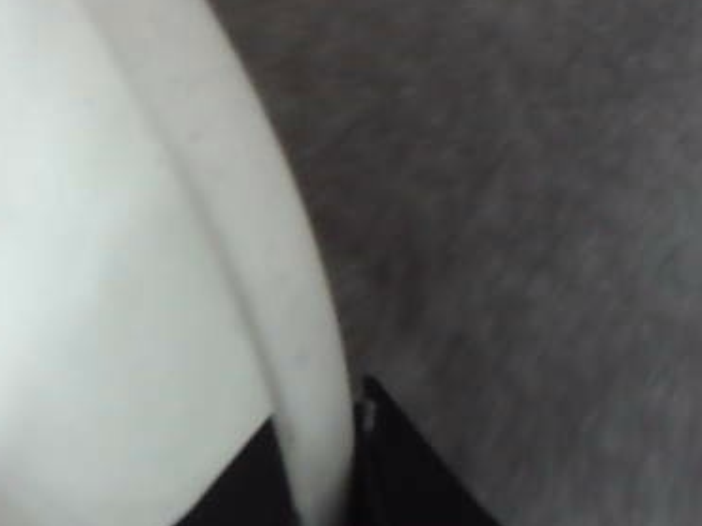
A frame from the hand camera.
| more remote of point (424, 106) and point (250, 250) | point (424, 106) |
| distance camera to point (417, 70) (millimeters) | 159 |
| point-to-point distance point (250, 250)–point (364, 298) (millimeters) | 89 |
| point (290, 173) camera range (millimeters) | 174 |
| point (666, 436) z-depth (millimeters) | 160 |
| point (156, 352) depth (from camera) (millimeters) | 155 |
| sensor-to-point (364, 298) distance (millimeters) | 173 |
